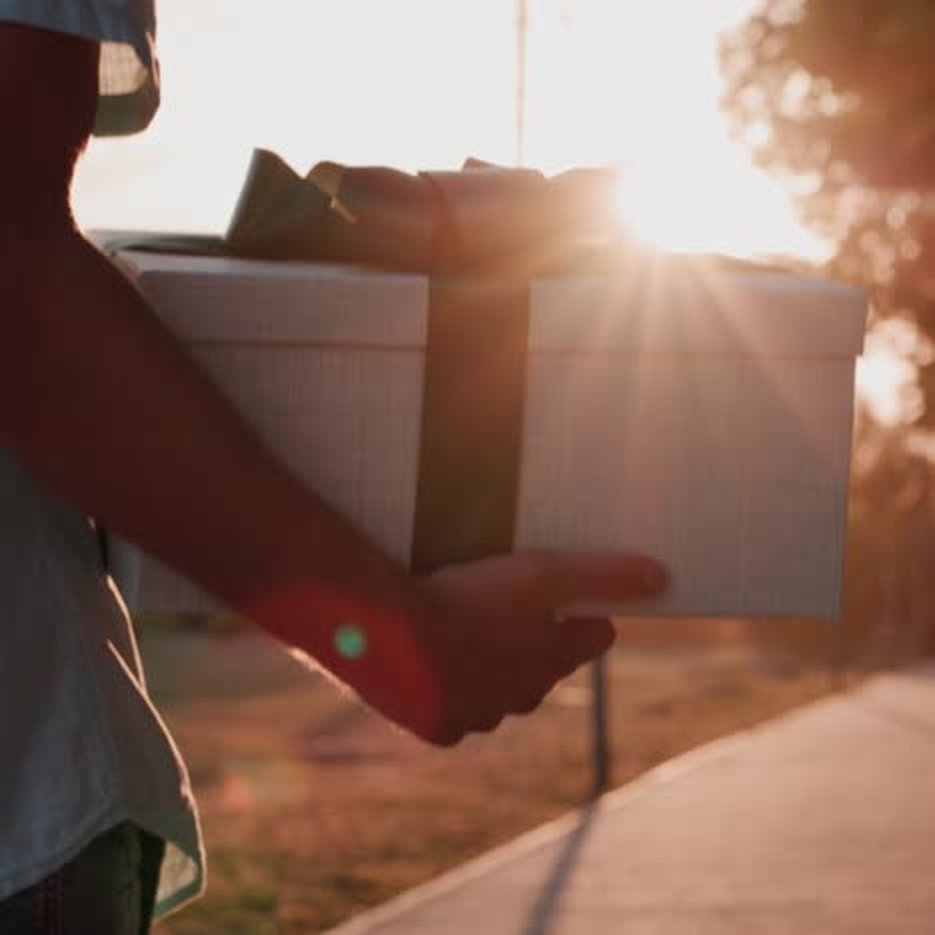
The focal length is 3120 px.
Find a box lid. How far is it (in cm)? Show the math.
Position in the image: (556, 306)
Edges: (136, 282), (862, 318)
Size in the image = √((862 − 136)² + (318 − 282)²) = 727 px
True size ≈ 34.0 cm
Distance = focal length × true size ÷ size in the image = 3120 × 34.0 ÷ 727 = 145.9 cm
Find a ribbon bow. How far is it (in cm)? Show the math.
Position in the image: (422, 218)
Edges: (234, 214), (618, 222)
Size in the image = √((618 − 234)² + (222 − 214)²) = 384 px
True size ≈ 17.8 cm
Distance = focal length × true size ÷ size in the image = 3120 × 17.8 ÷ 384 = 144.6 cm
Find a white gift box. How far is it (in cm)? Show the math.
Position in the image: (604, 414)
Edges: (118, 264), (850, 450)
Size in the image = √((850 − 118)² + (450 − 264)²) = 755 px
True size ≈ 35.4 cm
Distance = focal length × true size ÷ size in the image = 3120 × 35.4 ÷ 755 = 146.3 cm
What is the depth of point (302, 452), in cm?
142.2
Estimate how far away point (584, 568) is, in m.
1.389
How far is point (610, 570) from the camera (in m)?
1.416
